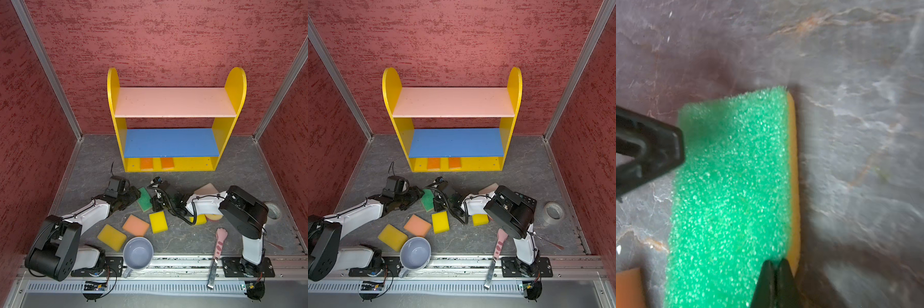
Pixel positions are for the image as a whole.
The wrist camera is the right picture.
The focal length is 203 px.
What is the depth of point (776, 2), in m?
0.15
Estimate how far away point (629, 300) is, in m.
0.13
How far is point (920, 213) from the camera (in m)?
0.09
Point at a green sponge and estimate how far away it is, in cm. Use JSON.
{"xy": [733, 200], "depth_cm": 10.7}
